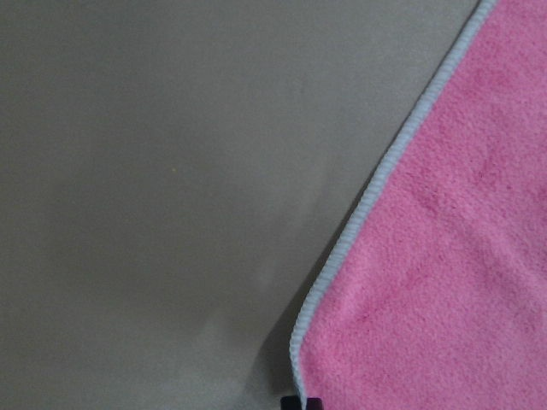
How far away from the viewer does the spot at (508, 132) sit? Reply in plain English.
The distance from the camera to the spot at (508, 132) is 18.6 centimetres.

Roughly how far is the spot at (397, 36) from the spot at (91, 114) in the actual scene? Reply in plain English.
The vector from the spot at (397, 36) to the spot at (91, 114) has a length of 12.9 centimetres.

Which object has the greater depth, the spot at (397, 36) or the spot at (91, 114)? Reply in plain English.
Comparing the spot at (397, 36) with the spot at (91, 114), the object at greater depth is the spot at (397, 36).

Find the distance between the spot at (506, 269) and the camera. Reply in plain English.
The distance from the camera to the spot at (506, 269) is 18.8 centimetres.

